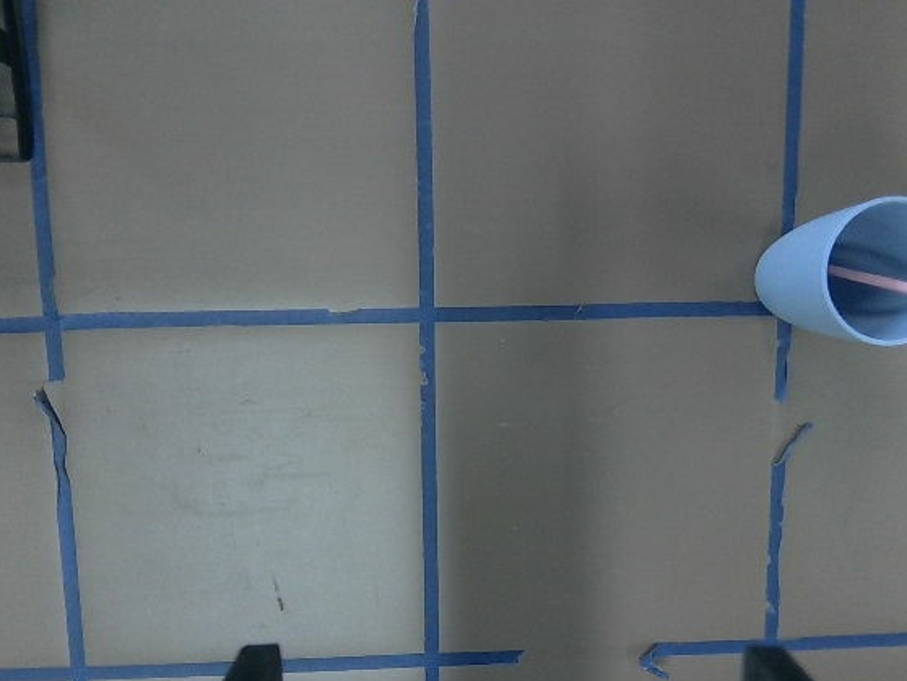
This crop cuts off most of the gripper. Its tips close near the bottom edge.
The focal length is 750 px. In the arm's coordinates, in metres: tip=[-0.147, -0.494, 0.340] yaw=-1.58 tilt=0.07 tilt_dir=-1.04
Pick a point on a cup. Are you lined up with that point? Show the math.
Cup: pixel (802, 273)
Going straight down, the gripper lands at: (440, 438)
Offset right in the image ≈ 0.204 m
Offset up in the image ≈ 0.100 m
Image right, in the arm's axes = (cos(yaw), sin(yaw)) = (cos(-1.58), sin(-1.58)) = (-0.009, -1.000)
Image up, in the arm's axes = (-sin(yaw), cos(yaw)) = (1.000, -0.009)
Move = offset right * image right + offset up * image up = 0.204 * (-0.009, -1.000) + 0.100 * (1.000, -0.009) = (0.098, -0.205) m
Target = tip + move = (-0.147, -0.494) + (0.098, -0.205) = (-0.049, -0.699) m
Length of the move = sqrt(0.098^2 + (-0.205)^2) = 0.227 m
Lined up (within 0.02 m)? 0.227 >= 0.02, so no
